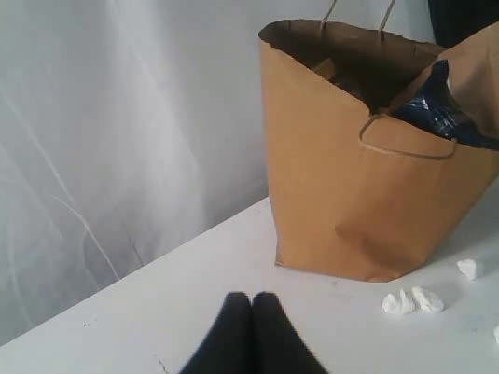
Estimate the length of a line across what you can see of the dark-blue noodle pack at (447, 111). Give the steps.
Physical span ≈ 7.6 cm
Edges: (420, 88), (489, 149)
Apparent span = √((489 − 420)² + (149 − 88)²) = 92 px
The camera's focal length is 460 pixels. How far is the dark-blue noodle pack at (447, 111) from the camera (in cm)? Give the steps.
Depth = focal length × physical span / apparent span = 460 × 7.6 / 92 = 38.0 cm
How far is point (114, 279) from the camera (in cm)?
81.4
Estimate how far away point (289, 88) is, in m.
0.47
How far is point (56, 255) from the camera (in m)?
0.76
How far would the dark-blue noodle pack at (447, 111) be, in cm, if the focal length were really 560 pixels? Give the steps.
Depth = focal length × physical span / apparent span = 560 × 7.6 / 92 = 46.3 cm
